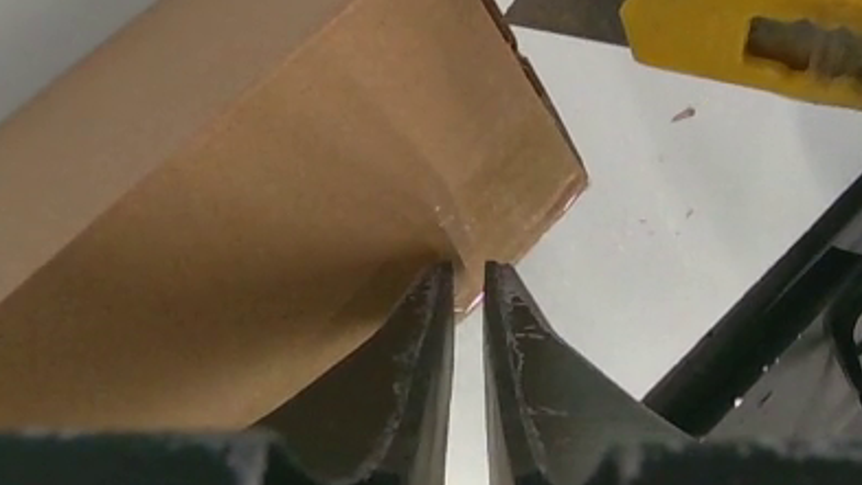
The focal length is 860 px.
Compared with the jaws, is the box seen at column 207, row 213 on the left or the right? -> Left, I think.
